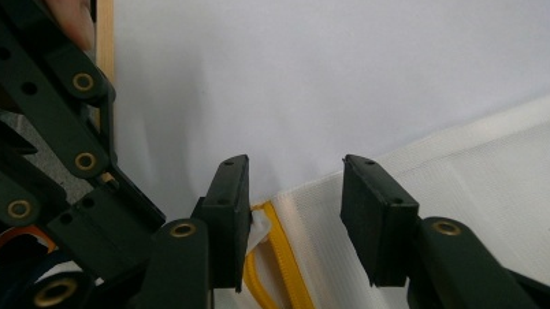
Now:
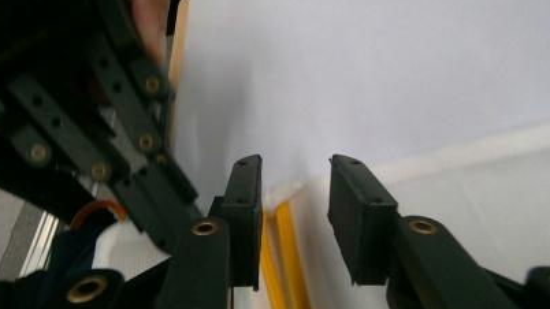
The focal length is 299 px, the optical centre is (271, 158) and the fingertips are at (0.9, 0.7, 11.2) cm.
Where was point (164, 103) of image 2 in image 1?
[104, 106]
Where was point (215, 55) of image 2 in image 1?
[155, 43]
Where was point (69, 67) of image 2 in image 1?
out of view
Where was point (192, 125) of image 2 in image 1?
[137, 129]
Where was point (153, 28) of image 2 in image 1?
[71, 1]
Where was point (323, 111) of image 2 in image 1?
[293, 104]
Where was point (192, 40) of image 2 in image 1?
[122, 25]
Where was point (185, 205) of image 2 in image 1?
[151, 234]
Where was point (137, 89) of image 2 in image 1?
[61, 89]
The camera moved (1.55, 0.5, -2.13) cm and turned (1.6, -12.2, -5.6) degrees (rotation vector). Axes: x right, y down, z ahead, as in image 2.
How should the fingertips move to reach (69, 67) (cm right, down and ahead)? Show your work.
Same point in image 1: out of view, so can't triangulate
Estimated depth ≈ 12.2 cm
Right of the camera ≈ -8.4 cm
Down from the camera ≈ -3.8 cm
Offset = (right, down, depth) − fingertips = (-8.4, -3.8, 12.2) − (0.9, 0.7, 11.2) = (-9.3, -4.5, 1.0) cm
Would the fingertips close on that exact spot? no
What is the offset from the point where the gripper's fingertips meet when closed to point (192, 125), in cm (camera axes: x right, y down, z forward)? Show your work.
Same point in image 1: (137, 129)
Lens distortion: small
Without the rotation = (137, 129) rotated by (-1.6, 12.2, 5.6) degrees = (211, 130)
Disparity in x = 211 − 192 = 19 px
Pixels from centre = 211 − 271 = -60 px
Depth = (focal length × move right − pixels from centre × move ahead) / disparity = (299 × 1.55 − (-60) × (-2.13)) / 19 = (463.45 − 127.8) / 19 = 335.65 / 19 = 17.7 cm
Right of the camera = (x − centre x) × depth / focal length = (192 − 271) × 17.7 / 299 = -4.7 cm
Down from the camera = (y − centre y) × depth / focal length = (125 − 158) × 17.7 / 299 = -2.0 cm
Offset = (right, down, depth) − fingertips = (-4.7, -2.0, 17.7) − (0.9, 0.7, 11.2) = (-5.6, -2.7, 6.5) cm
Would the fingertips close on that exact spot? no
